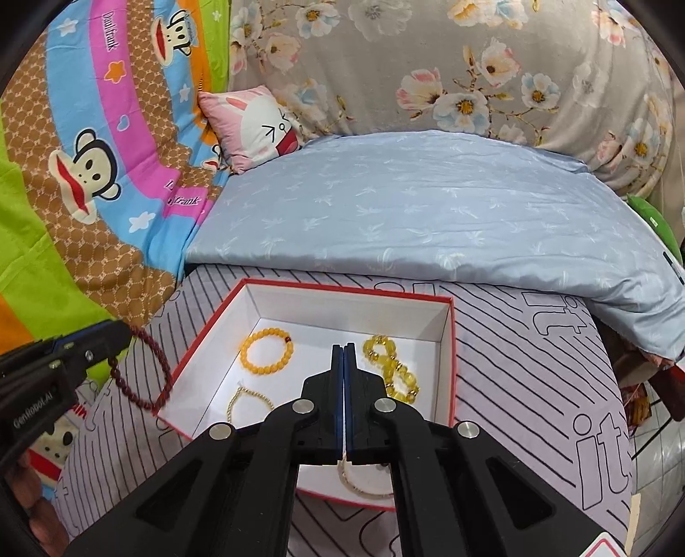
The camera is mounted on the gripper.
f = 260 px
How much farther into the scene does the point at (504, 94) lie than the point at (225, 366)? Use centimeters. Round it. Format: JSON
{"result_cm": 38}

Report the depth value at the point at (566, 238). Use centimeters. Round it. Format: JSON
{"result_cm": 34}

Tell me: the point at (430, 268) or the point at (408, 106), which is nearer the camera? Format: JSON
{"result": "point at (430, 268)"}

